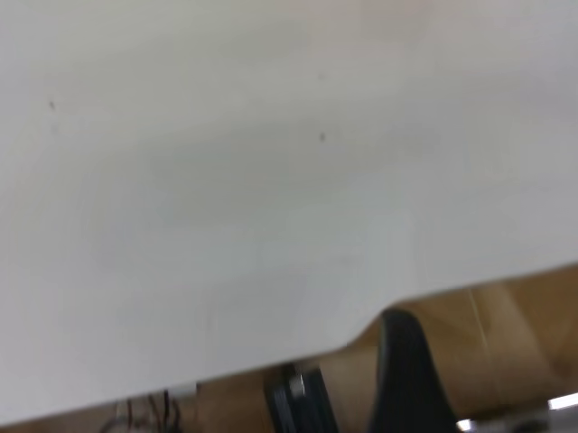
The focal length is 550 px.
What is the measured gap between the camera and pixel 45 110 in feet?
1.447

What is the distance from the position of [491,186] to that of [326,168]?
12.8 centimetres

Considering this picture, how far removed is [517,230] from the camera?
423mm

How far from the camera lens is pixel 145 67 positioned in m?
0.451

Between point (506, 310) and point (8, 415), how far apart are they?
104.4cm

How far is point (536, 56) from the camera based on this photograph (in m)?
0.457

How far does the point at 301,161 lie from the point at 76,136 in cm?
17.7

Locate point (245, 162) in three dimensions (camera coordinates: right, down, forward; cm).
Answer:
(-3.9, -4.7, 43.3)

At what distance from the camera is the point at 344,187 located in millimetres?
429

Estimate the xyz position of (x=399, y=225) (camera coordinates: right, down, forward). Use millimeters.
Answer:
(80, 2, 422)

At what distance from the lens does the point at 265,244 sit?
0.418m

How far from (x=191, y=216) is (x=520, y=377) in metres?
0.987

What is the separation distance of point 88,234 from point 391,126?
0.249 meters

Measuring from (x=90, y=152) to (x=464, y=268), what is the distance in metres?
0.300

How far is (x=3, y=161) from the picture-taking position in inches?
16.97

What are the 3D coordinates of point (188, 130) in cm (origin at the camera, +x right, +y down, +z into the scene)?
(-8.5, -7.4, 43.9)

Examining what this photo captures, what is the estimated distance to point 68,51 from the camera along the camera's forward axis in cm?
45.2

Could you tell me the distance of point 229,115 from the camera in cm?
44.2
